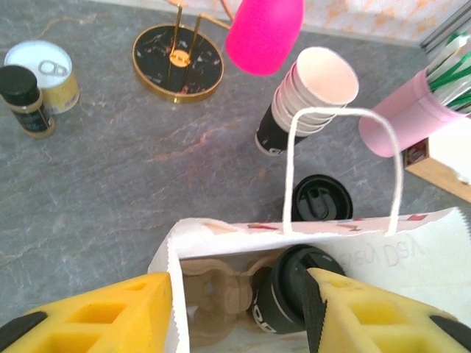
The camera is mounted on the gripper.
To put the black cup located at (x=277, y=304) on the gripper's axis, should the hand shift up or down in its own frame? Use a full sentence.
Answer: In the tool frame, pointing straight at the black cup located at (x=277, y=304) requires the gripper to move down.
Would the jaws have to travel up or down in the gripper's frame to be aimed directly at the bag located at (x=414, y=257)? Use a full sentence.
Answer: For pointing at the bag located at (x=414, y=257), the required vertical shift in the gripper frame is down.
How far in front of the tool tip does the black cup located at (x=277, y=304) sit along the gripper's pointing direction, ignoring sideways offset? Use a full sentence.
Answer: The axial distance from the jaws to the black cup located at (x=277, y=304) is 13.7cm.
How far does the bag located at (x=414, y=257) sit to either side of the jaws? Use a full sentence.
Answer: In the left-right direction, the bag located at (x=414, y=257) is displaced from the claw by 15.2cm to the right.
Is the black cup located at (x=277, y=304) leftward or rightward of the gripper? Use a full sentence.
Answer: The black cup located at (x=277, y=304) lies to the gripper's right.
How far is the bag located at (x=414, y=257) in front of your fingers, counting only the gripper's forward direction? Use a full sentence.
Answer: Projected onto the approach axis, the distance from the fingertips to the bag located at (x=414, y=257) comes to 12.3cm.
